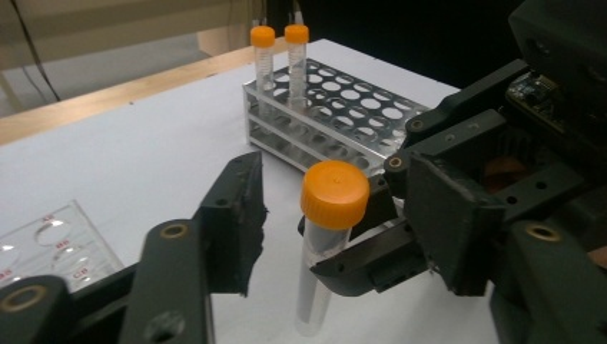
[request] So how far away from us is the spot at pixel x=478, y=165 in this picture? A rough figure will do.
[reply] From where the picture was taken, the spot at pixel x=478, y=165 is about 14 cm away.
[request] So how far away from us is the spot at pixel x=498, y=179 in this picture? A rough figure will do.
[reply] From where the picture was taken, the spot at pixel x=498, y=179 is about 14 cm away.
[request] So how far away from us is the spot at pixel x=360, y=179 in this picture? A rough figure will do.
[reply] From where the picture was taken, the spot at pixel x=360, y=179 is about 10 cm away.
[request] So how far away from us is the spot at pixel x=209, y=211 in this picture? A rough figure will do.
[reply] From where the picture was taken, the spot at pixel x=209, y=211 is about 7 cm away.
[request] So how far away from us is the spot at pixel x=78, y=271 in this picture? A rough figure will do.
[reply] From where the picture was taken, the spot at pixel x=78, y=271 is about 15 cm away.
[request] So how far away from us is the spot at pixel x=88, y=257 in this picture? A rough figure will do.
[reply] From where the picture was taken, the spot at pixel x=88, y=257 is about 16 cm away.
